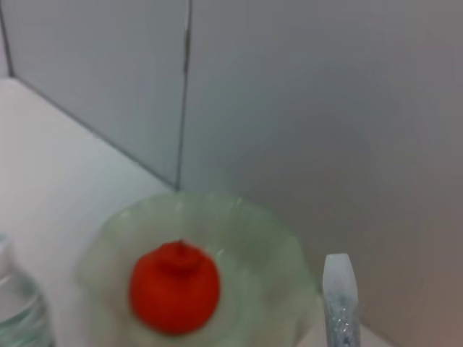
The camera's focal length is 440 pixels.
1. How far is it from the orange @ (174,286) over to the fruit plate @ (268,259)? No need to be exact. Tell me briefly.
Approximately 11 cm.
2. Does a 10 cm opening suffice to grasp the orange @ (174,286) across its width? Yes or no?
yes
